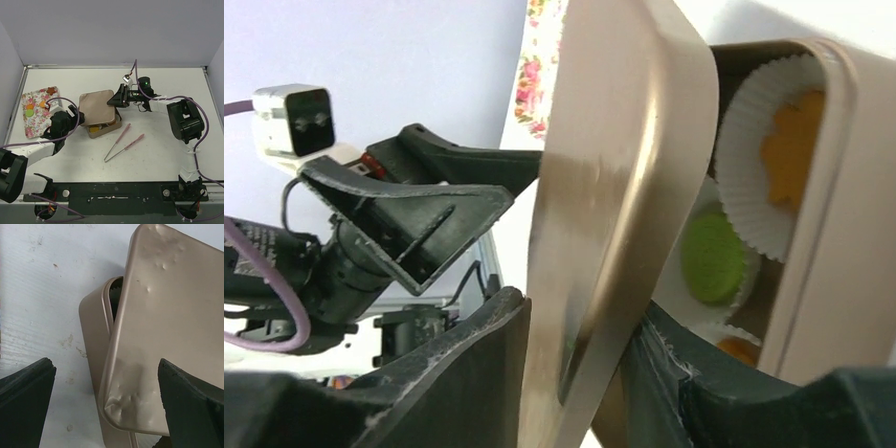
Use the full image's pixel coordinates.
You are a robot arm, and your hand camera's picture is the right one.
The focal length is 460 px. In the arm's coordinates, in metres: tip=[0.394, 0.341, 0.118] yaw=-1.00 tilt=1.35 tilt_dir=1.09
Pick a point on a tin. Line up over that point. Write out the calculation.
Tin: pixel (872, 200)
Where the gripper would land: (570, 296)
Gap right in the picture ~ 0.061 m
Gap up in the picture ~ 0.026 m
Picture right, in the arm's axes = (cos(yaw), sin(yaw)) = (cos(-1.00), sin(-1.00)) = (0.540, -0.841)
Picture up, in the arm's axes = (-sin(yaw), cos(yaw)) = (0.841, 0.540)
Move = gap right * picture right + gap up * picture up = 0.061 * (0.540, -0.841) + 0.026 * (0.841, 0.540) = (0.055, -0.037) m
New position = tip + move = (0.394, 0.341) + (0.055, -0.037) = (0.449, 0.304) m
Distance to move = sqrt(0.055**2 + (-0.037)**2) = 0.066 m
Lined up already (within 0.02 m)? 0.066 >= 0.02, so no
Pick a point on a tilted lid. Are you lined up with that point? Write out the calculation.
Tilted lid: pixel (610, 178)
Where the gripper would land: (570, 296)
Gap right in the picture ~ 0.042 m
Gap up in the picture ~ 0.028 m
Picture right, in the arm's axes = (cos(yaw), sin(yaw)) = (cos(-1.00), sin(-1.00)) = (0.540, -0.841)
Picture up, in the arm's axes = (-sin(yaw), cos(yaw)) = (0.841, 0.540)
Move = gap right * picture right + gap up * picture up = 0.042 * (0.540, -0.841) + 0.028 * (0.841, 0.540) = (0.046, -0.020) m
New position = tip + move = (0.394, 0.341) + (0.046, -0.020) = (0.440, 0.321) m
Distance to move = sqrt(0.046**2 + (-0.020)**2) = 0.050 m
Lined up (within 0.02 m)? 0.050 >= 0.02, so no
